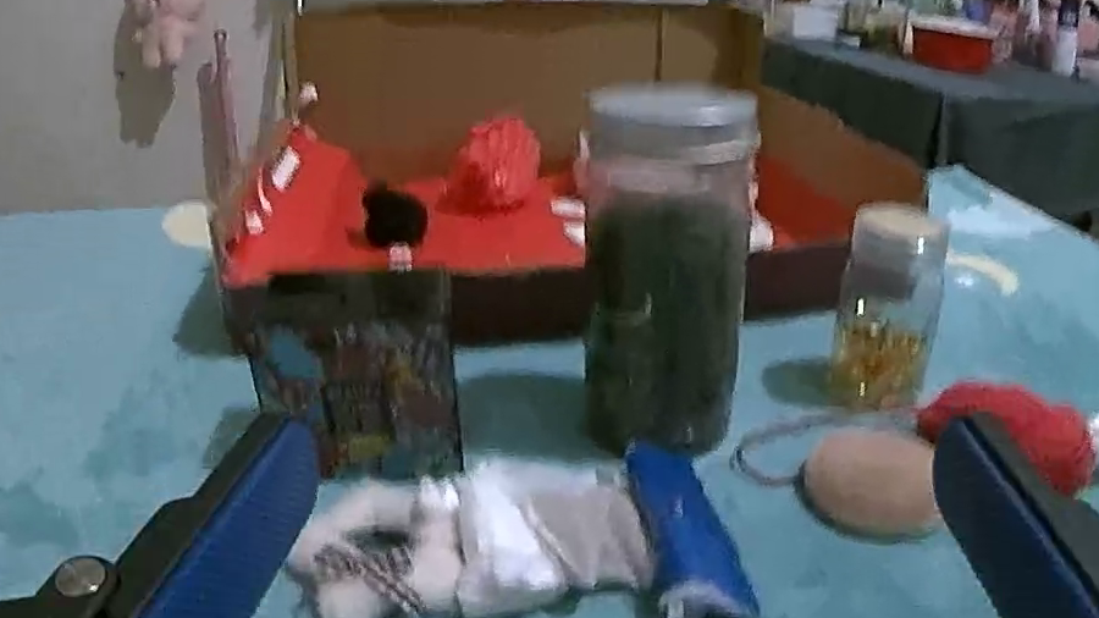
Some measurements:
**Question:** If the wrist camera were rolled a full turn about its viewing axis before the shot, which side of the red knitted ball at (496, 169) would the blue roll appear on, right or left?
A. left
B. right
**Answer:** B.

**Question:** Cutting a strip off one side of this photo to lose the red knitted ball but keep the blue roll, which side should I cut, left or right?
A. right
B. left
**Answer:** B.

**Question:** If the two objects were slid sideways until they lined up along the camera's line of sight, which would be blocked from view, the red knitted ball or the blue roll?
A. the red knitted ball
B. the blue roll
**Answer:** A.

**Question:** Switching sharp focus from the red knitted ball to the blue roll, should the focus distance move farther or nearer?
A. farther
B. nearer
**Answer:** B.

